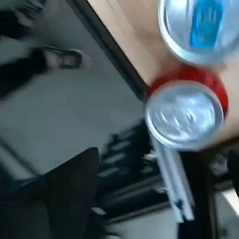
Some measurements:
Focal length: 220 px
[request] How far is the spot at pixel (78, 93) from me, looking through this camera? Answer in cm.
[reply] 90 centimetres.
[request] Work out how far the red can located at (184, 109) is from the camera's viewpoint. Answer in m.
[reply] 0.14 metres.
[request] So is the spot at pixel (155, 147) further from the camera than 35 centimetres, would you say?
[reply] No.
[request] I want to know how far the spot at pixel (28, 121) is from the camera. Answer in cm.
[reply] 113 centimetres.
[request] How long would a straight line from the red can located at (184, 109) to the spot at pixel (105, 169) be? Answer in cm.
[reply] 26 centimetres.
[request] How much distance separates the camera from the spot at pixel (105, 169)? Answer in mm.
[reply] 376 millimetres.
